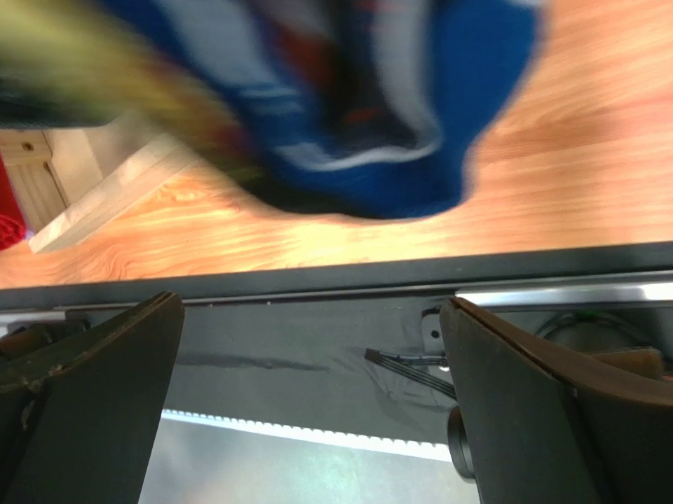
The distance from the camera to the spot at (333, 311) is 14.3 inches.
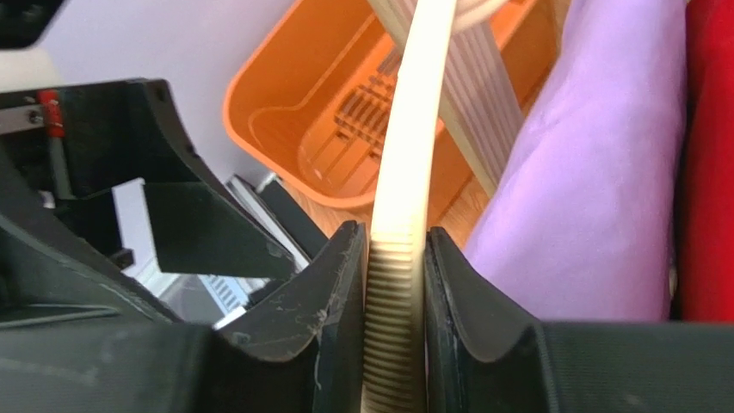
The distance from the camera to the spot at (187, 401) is 1.4 inches.
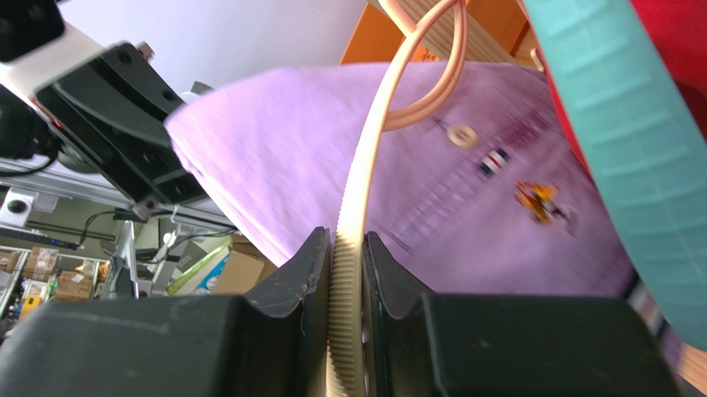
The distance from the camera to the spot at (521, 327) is 1.3 inches.
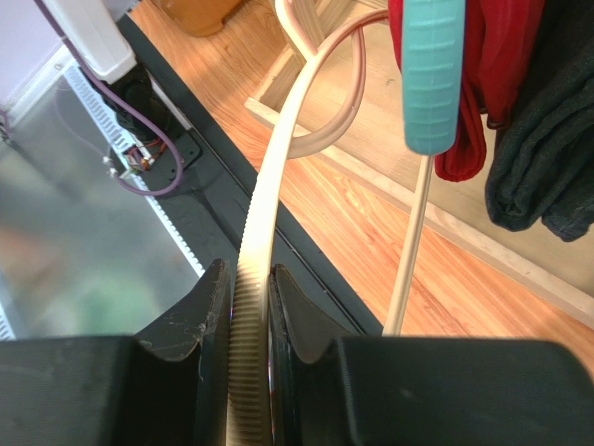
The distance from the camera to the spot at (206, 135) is 24.3 inches.
